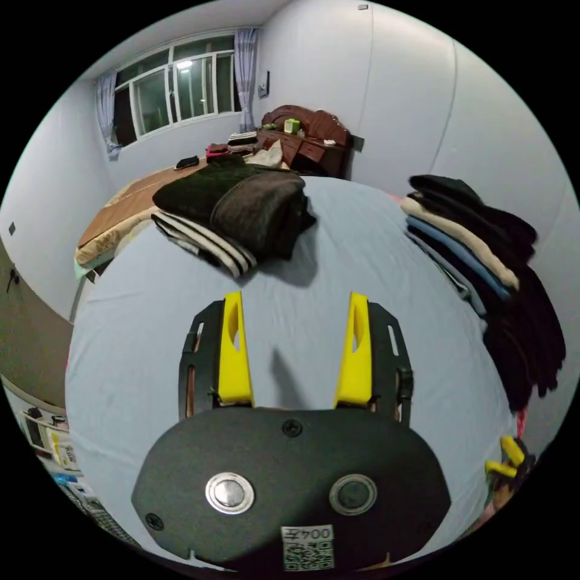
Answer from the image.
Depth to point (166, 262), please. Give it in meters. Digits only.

0.28

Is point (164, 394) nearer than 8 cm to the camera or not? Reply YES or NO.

NO.

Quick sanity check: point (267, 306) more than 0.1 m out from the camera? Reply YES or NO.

YES.

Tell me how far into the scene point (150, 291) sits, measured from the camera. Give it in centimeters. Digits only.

24

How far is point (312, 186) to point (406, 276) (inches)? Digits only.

16

